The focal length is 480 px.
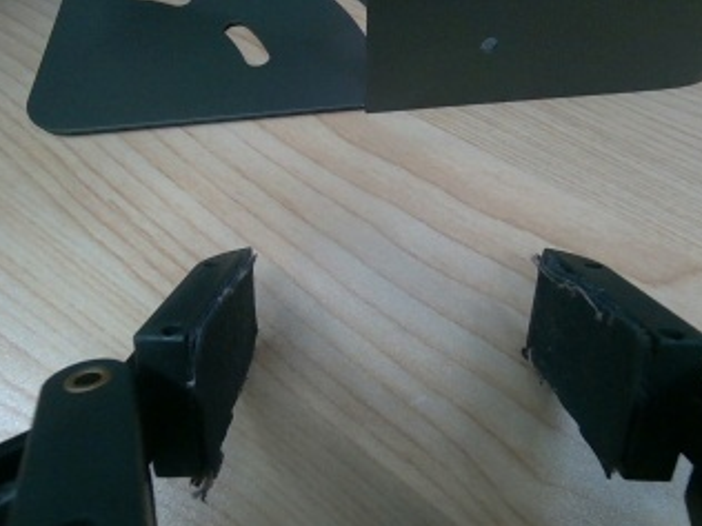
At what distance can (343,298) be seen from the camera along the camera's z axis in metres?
0.113

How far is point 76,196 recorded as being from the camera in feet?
0.423

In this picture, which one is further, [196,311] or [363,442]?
[363,442]

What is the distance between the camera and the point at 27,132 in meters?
0.141

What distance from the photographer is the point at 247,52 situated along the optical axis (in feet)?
0.513

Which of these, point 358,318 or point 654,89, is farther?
point 654,89

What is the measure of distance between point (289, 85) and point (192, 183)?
0.144 ft

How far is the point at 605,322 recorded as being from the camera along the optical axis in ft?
0.223

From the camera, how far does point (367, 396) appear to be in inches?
4.00

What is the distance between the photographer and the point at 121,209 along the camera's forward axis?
12.7 cm

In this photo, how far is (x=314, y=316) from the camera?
11.1 centimetres

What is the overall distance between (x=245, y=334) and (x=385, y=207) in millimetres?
56

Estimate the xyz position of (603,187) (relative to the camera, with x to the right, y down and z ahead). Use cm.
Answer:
(6.7, -2.0, 12.8)

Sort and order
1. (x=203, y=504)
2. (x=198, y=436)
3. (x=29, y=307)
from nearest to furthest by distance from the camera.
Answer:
(x=198, y=436)
(x=203, y=504)
(x=29, y=307)

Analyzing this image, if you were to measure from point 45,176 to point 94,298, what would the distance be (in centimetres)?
4.5

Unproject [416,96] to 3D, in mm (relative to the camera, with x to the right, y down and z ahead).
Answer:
(19, -48, 139)

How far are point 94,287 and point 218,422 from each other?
63 millimetres

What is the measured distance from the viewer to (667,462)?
6.2cm

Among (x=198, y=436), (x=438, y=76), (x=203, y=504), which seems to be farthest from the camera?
(x=438, y=76)

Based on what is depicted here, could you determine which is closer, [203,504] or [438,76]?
[203,504]

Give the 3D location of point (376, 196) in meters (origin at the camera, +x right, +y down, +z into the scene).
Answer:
(0.007, -0.018, 0.128)

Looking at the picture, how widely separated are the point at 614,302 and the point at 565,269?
1.2cm
